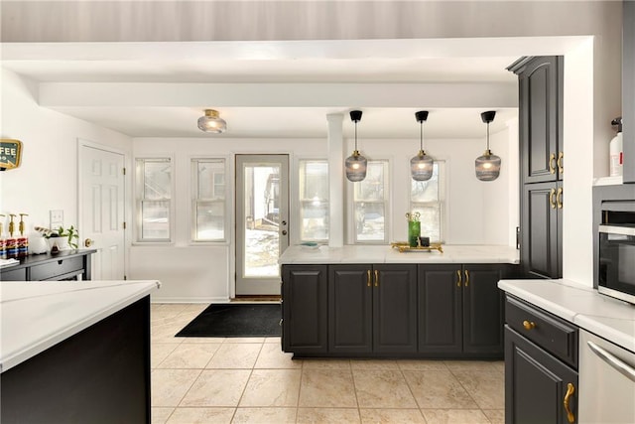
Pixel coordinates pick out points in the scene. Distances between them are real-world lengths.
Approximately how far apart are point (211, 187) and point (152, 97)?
1.79m

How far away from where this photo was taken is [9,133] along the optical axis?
289cm

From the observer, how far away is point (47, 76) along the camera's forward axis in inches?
120

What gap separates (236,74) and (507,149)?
318cm

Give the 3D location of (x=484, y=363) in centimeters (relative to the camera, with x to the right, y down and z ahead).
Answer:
(142, 129, 288)

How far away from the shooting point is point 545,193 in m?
2.20

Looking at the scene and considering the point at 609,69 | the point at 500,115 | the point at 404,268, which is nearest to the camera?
the point at 609,69

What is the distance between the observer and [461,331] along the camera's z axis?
9.36 feet

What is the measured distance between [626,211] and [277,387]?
2.39m

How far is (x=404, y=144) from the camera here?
477cm

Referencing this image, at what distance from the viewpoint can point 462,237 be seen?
480 centimetres

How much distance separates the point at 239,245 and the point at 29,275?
256 cm

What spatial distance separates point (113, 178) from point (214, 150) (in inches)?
51.9

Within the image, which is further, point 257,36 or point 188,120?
point 188,120

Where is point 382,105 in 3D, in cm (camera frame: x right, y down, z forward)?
(61, -100, 318)

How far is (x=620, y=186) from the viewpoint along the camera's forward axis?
5.20ft

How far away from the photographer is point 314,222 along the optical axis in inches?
192

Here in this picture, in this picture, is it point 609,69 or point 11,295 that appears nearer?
point 11,295

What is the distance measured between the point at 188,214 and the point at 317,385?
3.18 metres

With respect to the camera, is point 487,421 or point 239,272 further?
point 239,272

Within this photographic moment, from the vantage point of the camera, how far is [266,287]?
4.90m

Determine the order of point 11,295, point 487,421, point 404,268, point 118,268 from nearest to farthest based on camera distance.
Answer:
point 11,295 < point 487,421 < point 404,268 < point 118,268

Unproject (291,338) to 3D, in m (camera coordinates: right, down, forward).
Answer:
(-0.23, 1.08, 2.90)
